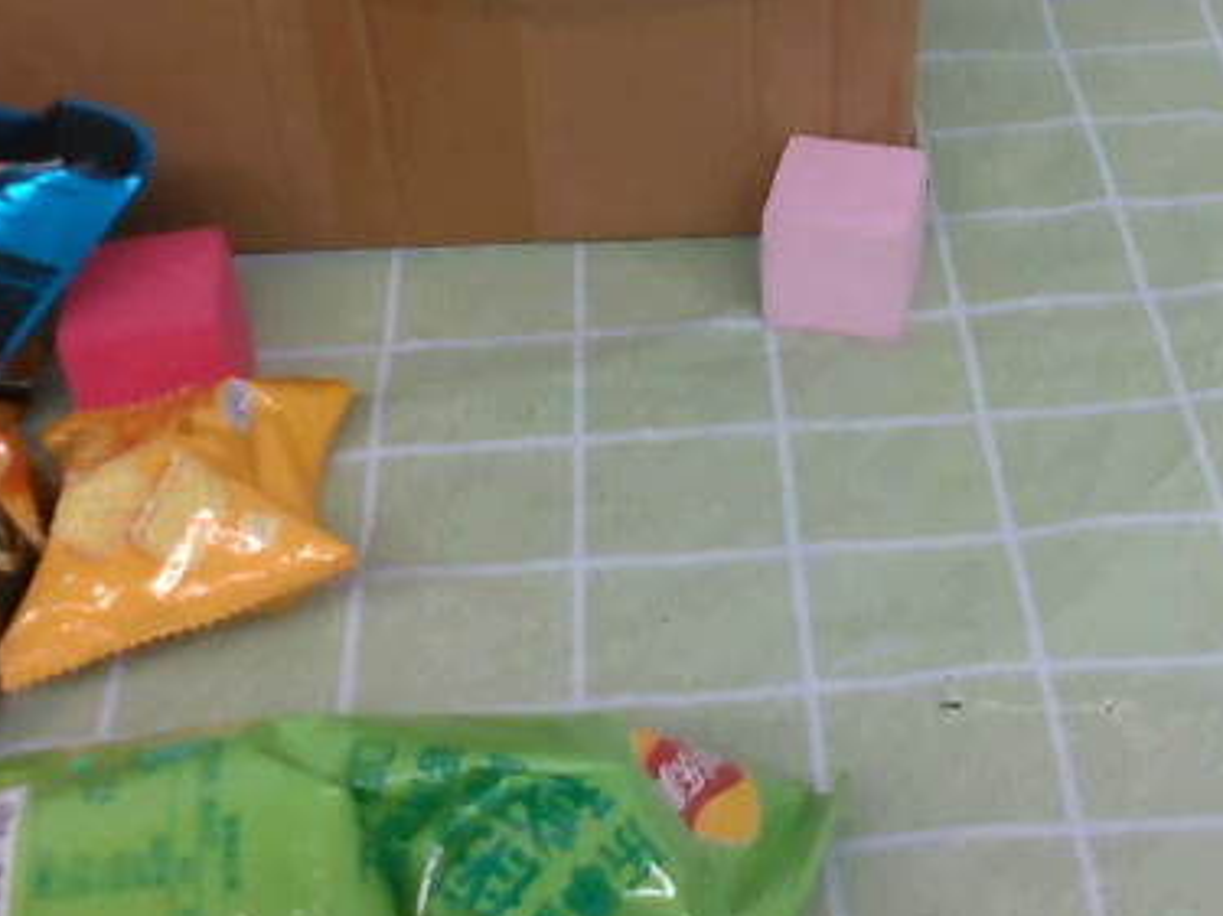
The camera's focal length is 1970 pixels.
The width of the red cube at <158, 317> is 4.4 cm.
